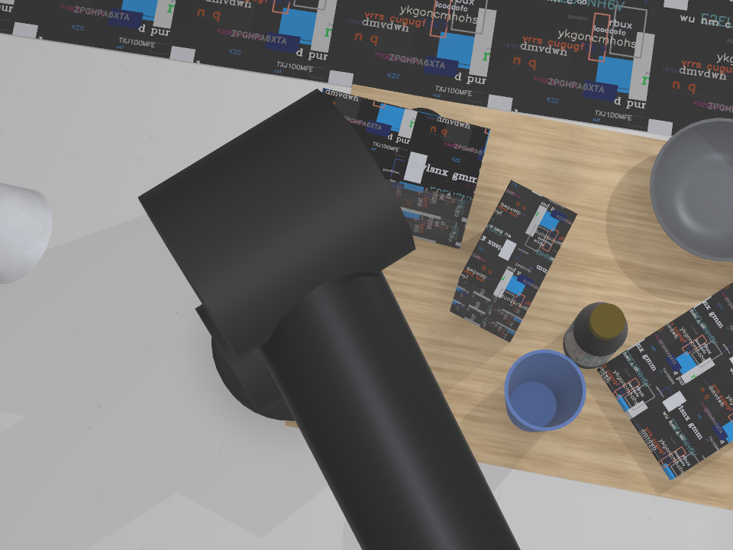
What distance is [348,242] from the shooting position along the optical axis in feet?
2.930

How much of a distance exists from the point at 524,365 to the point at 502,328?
0.175 feet

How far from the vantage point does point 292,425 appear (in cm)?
152.0

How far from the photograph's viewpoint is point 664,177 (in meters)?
1.552

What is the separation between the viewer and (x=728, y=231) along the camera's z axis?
1.553 metres

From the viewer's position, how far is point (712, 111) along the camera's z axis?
243.6 centimetres

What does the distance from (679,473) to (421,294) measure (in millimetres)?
288

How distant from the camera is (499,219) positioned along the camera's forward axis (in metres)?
1.394

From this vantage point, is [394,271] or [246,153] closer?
[246,153]

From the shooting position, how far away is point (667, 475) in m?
1.510

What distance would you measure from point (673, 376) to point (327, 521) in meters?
0.345

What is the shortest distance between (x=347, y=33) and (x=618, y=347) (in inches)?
44.41

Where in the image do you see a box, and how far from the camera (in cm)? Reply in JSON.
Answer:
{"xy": [511, 260], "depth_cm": 138.7}

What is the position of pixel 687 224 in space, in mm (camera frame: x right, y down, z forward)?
(303, -48, 1554)

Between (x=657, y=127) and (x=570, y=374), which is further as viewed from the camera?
(x=657, y=127)

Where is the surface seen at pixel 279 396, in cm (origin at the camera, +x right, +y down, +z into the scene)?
(-7.5, 10.4, 140.3)

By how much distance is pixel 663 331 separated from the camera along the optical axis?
1524 mm

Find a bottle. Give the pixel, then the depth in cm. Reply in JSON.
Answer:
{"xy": [595, 334], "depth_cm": 141.5}

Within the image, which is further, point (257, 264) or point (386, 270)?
point (386, 270)
